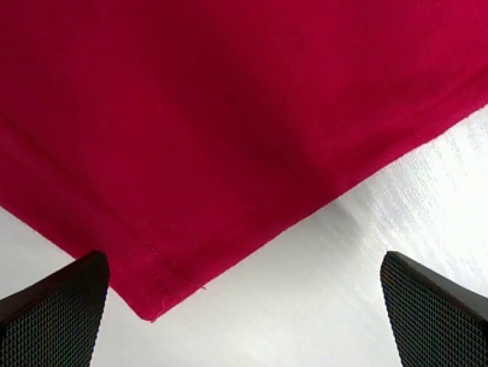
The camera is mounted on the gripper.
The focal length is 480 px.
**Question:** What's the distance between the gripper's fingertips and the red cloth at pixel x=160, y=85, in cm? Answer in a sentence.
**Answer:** Measured at the fingertips, my distance to the red cloth at pixel x=160, y=85 is 5.9 centimeters.

